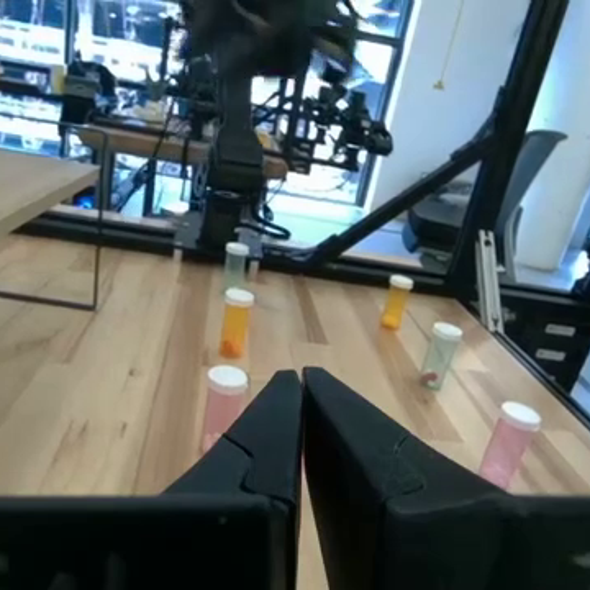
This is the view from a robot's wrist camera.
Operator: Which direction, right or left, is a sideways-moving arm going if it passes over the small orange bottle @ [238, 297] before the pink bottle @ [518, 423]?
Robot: right
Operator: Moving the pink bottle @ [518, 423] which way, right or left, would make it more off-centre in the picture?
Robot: right
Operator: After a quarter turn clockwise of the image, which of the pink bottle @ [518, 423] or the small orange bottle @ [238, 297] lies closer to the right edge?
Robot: the small orange bottle
